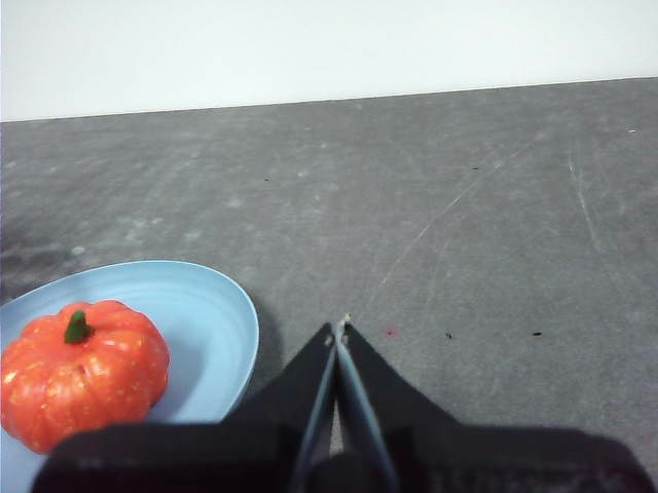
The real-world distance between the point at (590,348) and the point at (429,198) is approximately 0.21 metres.
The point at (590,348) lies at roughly 0.27 metres from the camera.
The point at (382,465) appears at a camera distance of 0.07 metres.
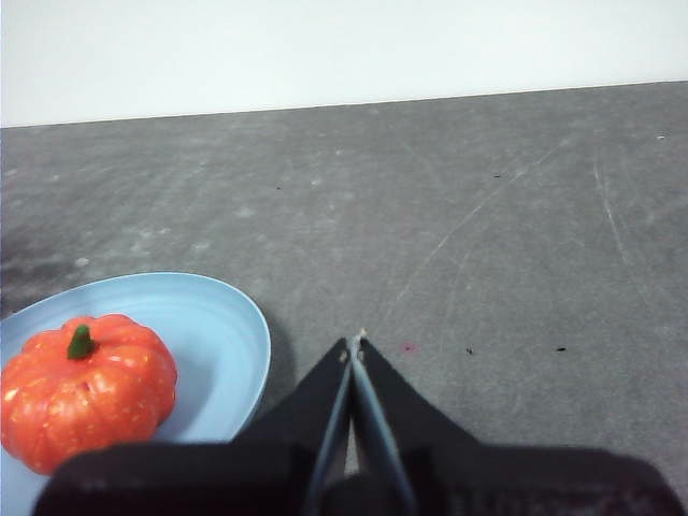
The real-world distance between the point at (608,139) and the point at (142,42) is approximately 0.65 metres.
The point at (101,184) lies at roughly 0.56 metres from the camera.
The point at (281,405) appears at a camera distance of 0.09 metres.
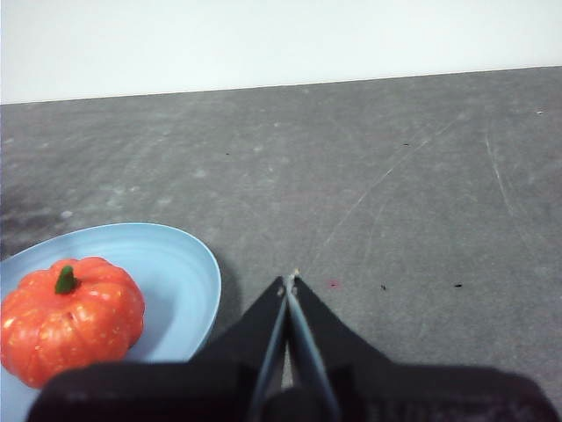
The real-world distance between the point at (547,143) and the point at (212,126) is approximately 0.44 metres.
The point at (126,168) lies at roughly 0.50 metres from the camera.
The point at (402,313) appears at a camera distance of 0.27 metres.
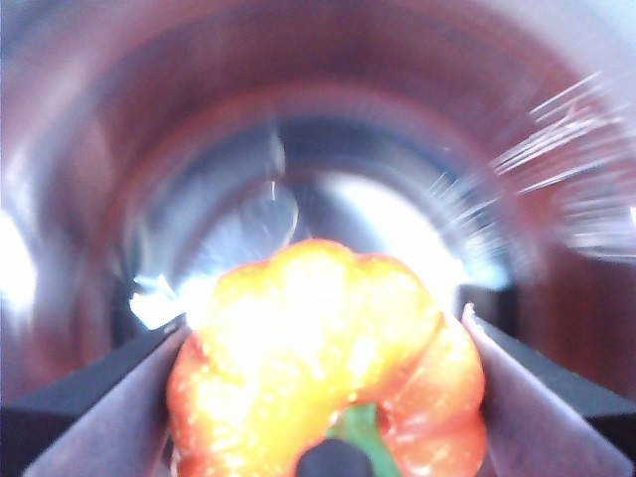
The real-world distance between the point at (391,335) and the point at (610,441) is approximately 0.04 metres.
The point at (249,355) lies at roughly 0.09 metres from the camera.
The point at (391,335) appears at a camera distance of 0.09 metres.
